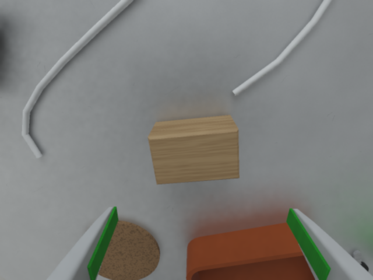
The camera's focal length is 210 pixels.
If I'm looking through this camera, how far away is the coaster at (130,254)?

Approximately 23.6cm.

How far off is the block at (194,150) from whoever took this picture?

Approximately 14.9cm.

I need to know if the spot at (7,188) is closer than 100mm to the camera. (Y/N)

N.

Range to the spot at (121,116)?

Approximately 18.1cm.

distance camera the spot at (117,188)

Approximately 20.9cm.

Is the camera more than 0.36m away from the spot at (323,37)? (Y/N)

N.

